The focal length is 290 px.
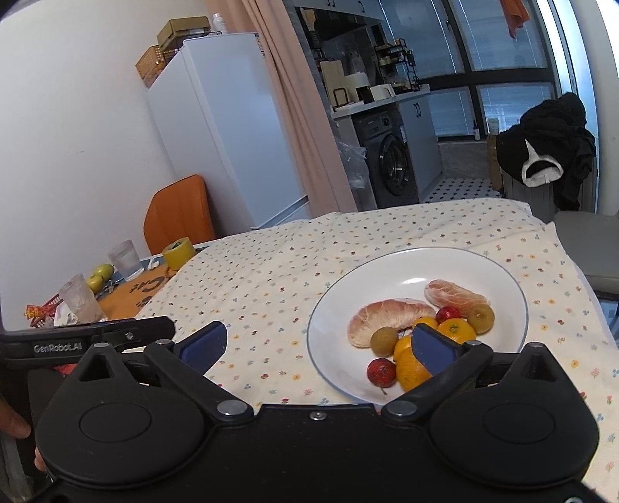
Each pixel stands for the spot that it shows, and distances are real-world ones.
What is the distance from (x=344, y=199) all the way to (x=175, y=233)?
0.851 m

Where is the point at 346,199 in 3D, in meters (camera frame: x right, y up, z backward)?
(0.140, 0.285, -1.437)

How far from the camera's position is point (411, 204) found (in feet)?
6.896

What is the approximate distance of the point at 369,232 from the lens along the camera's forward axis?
496mm

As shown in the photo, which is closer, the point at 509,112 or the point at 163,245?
the point at 163,245

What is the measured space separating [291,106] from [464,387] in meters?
1.341

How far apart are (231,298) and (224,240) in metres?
0.297

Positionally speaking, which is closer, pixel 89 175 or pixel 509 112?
pixel 89 175

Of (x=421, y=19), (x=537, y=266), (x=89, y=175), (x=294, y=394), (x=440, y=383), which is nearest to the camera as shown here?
(x=440, y=383)

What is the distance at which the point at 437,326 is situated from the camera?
239 millimetres

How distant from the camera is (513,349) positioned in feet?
0.576

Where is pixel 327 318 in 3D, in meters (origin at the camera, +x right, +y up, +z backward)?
(0.009, -0.065, -0.293)

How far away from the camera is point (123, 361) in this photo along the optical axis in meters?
0.073

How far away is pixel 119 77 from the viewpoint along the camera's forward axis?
1.029 m

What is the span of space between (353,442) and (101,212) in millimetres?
1523

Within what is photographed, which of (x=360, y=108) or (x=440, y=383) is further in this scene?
(x=360, y=108)

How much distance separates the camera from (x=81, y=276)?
0.478 meters

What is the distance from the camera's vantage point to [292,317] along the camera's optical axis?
357mm

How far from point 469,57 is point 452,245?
8.400 feet

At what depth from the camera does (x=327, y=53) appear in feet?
6.716

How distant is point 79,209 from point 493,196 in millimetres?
2735

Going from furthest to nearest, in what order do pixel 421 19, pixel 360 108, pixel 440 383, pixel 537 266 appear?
pixel 421 19 > pixel 360 108 > pixel 537 266 > pixel 440 383

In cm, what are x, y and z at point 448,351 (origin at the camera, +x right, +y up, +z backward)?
(4.9, -3.6, -9.7)
